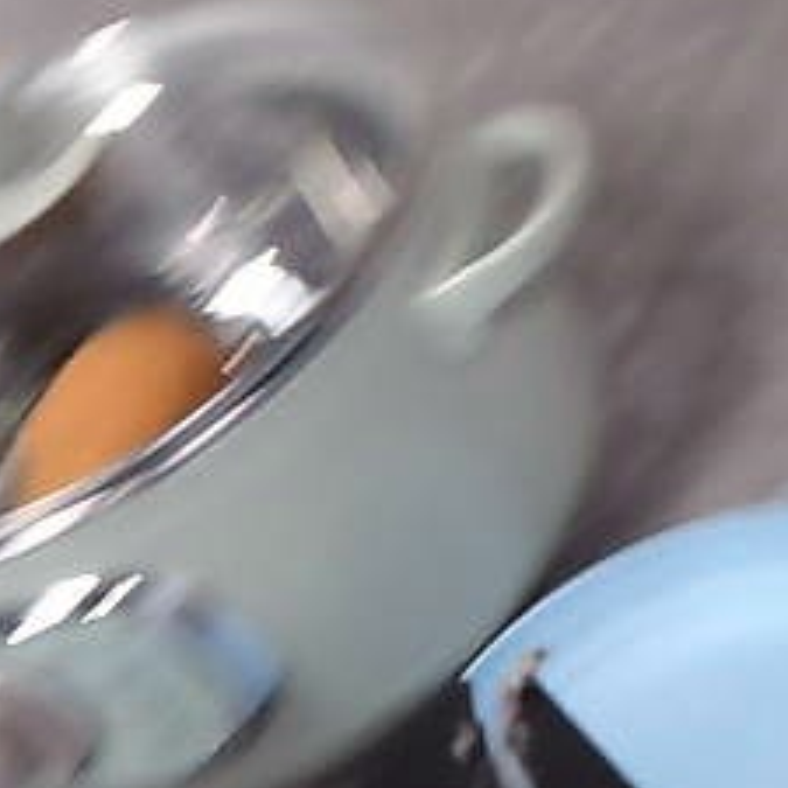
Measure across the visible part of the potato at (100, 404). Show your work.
Real span ≈ 7.0 cm
Opposite edges: (11, 471), (205, 326)
Span in the image = √((205 − 11)² + (471 − 326)²) = 242 px
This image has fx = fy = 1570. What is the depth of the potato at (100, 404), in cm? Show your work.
Depth = focal length × real span / span in the image = 1570 × 7.0 / 242 = 45.4 cm
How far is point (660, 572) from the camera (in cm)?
43.6
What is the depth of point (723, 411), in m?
0.50
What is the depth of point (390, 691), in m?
0.42
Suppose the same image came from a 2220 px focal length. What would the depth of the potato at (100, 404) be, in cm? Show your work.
Depth = focal length × real span / span in the image = 2220 × 7.0 / 242 = 64.2 cm
